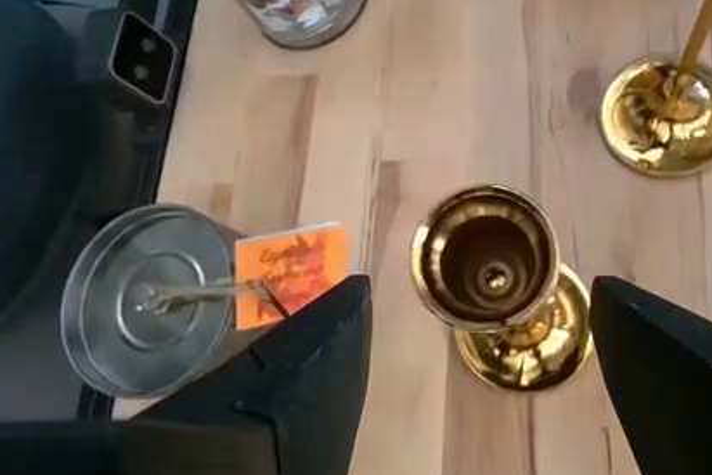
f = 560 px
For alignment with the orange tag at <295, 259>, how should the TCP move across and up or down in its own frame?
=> left: 6.8 centimetres and down: 4.5 centimetres
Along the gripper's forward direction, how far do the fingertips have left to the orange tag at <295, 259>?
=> 10.5 centimetres
